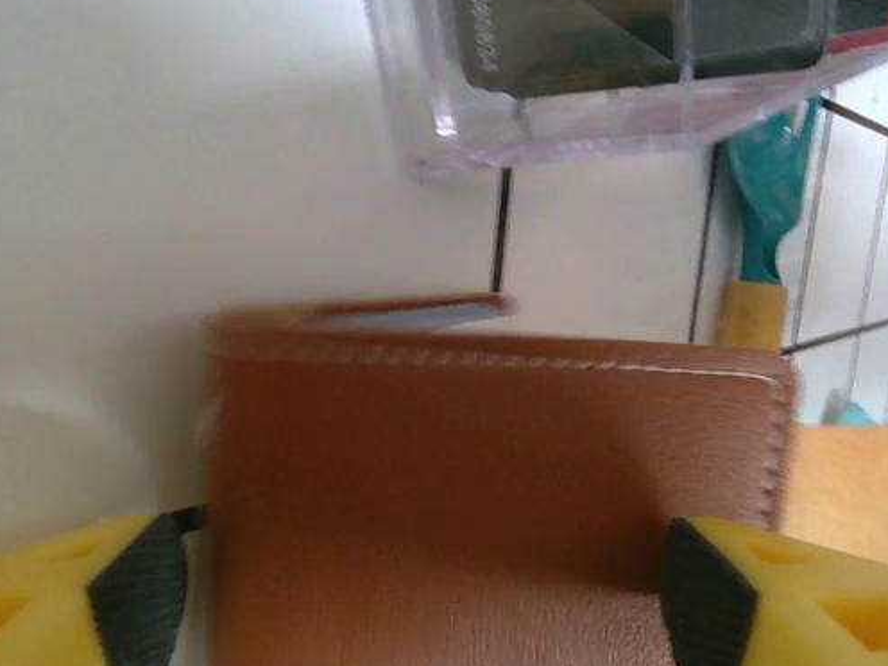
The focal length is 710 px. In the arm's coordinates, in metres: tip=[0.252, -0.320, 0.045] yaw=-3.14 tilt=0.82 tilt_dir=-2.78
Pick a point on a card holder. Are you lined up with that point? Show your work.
Card holder: at (498, 520)
Spot straight below the gripper: (424, 548)
Error right in the picture ≈ 0.008 m
Error up in the picture ≈ 0.003 m
Picture right, in the arm's axes = (cos(yaw), sin(yaw)) = (cos(-3.14), sin(-3.14)) = (-1.000, -0.002)
Picture up, in the arm's axes = (-sin(yaw), cos(yaw)) = (0.002, -1.000)
Move = error right · picture right + error up · picture up = 0.008 · (-1.000, -0.002) + 0.003 · (0.002, -1.000) = (-0.008, -0.003) m
Target = tip + move = (0.252, -0.320) + (-0.008, -0.003) = (0.244, -0.323) m
Length of the move = √((-0.008)² + (-0.003)²) = 0.009 m
Lined up (within 0.02 m)? 0.009 < 0.02, so yes
